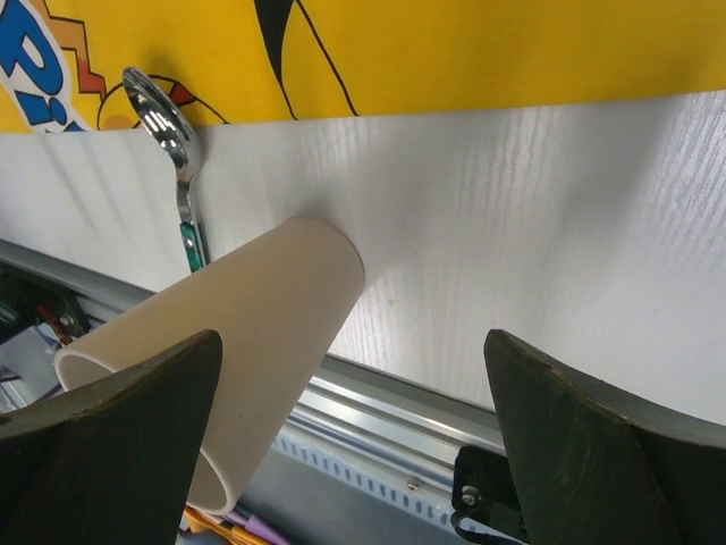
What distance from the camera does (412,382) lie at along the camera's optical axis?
0.909 feet

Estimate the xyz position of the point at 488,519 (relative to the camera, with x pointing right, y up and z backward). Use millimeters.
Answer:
(87, -168, -305)

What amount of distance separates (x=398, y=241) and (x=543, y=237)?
6.8cm

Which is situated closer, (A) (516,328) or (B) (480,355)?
(A) (516,328)

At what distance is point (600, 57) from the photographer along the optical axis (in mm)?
138

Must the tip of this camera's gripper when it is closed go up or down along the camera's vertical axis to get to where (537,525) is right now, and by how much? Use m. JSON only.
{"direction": "down", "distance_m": 0.040}

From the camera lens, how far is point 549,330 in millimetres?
206

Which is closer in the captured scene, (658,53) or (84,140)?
(658,53)

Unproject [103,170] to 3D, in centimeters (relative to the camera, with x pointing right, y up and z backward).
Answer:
(-18.0, 7.3, -30.6)

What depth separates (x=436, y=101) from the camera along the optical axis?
170 millimetres

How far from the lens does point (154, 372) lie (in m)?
0.102

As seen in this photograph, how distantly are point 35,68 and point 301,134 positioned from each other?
0.656 feet

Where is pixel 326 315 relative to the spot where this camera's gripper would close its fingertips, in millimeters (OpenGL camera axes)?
(-13, 2, -59)

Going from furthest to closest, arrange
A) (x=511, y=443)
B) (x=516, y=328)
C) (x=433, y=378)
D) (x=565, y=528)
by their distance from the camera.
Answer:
(x=433, y=378) → (x=516, y=328) → (x=511, y=443) → (x=565, y=528)

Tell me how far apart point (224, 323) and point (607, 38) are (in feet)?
0.520

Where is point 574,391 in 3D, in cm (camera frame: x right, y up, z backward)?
(4.4, -2.4, -9.2)

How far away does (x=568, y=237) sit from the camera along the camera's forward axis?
177 millimetres

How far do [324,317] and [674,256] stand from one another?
0.465 ft

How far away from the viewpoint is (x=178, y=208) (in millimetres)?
276

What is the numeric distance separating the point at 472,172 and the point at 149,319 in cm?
13.6

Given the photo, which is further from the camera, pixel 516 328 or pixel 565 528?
pixel 516 328

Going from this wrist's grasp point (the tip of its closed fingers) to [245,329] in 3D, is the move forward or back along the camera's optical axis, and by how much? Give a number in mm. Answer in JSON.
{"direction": "forward", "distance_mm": 20}

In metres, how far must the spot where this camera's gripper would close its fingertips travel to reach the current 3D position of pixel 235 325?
0.048

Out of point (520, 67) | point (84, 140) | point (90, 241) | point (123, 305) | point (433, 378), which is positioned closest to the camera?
point (520, 67)

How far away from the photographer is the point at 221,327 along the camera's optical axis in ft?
0.538

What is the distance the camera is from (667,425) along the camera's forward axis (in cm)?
7.3

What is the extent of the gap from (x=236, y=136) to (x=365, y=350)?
0.477ft
